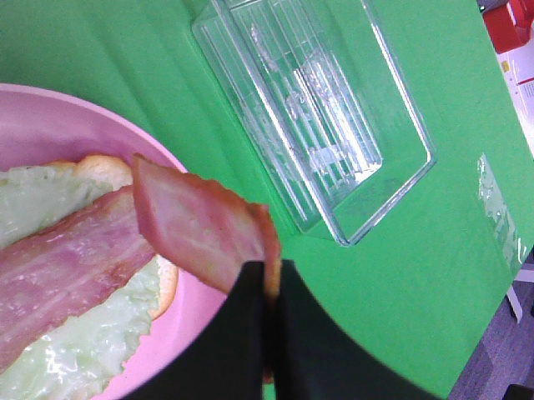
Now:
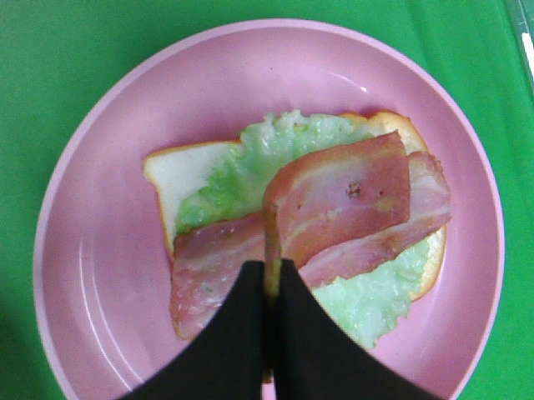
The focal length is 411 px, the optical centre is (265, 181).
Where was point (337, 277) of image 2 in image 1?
[68, 317]
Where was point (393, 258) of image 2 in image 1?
[124, 285]
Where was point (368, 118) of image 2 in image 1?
[77, 163]
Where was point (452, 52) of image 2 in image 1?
[162, 94]
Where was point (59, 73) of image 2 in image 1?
out of view
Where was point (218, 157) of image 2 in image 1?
out of view
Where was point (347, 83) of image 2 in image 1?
[53, 133]
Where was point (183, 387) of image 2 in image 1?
on the gripper
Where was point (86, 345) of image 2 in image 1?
out of view
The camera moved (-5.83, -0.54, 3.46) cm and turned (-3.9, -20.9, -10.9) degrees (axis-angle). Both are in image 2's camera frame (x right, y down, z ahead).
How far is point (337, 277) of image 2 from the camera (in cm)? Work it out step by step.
Match in image 1: (68, 317)
Lens distortion: small
Without the rotation = (68, 317) rotated by (3.9, 20.9, 10.9) degrees = (216, 253)
Disparity in x = 216 - 337 = -121 px
Pixels from centre = 216 - 265 = -49 px
Depth = (focal length · move right - pixels from centre · move ahead) / disparity = (411 · (-5.83) - (-49) · 3.46) / (-121) = (-2396.13 - (-169.54)) / (-121) = -2226.59 / (-121) = 18.4 cm
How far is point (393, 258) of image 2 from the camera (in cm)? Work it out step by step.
Match in image 1: (124, 285)
Lens distortion: small
Without the rotation = (124, 285) rotated by (3.9, 20.9, 10.9) degrees = (266, 238)
Disparity in x = 266 - 393 = -127 px
Pixels from centre = 266 - 265 = 1 px
Depth = (focal length · move right - pixels from centre · move ahead) / disparity = (411 · (-5.83) - 1 · 3.46) / (-127) = (-2396.13 - 3.46) / (-127) = -2399.59 / (-127) = 18.9 cm
